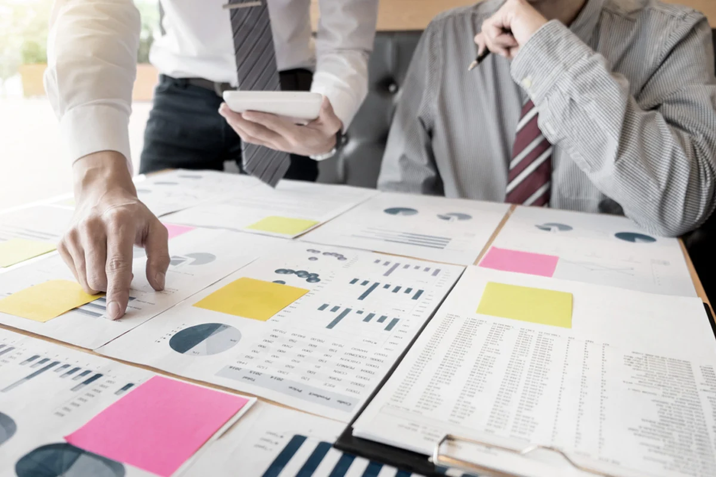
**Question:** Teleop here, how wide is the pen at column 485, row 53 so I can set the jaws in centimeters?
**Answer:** 0.8

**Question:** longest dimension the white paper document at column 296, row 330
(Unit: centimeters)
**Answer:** 30.7

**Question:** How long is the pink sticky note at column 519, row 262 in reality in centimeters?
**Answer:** 8.0

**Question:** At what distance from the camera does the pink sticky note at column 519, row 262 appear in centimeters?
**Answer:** 74.0

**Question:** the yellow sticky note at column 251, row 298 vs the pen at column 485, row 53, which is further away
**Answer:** pen

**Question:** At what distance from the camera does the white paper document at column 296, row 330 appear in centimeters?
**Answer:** 58.8

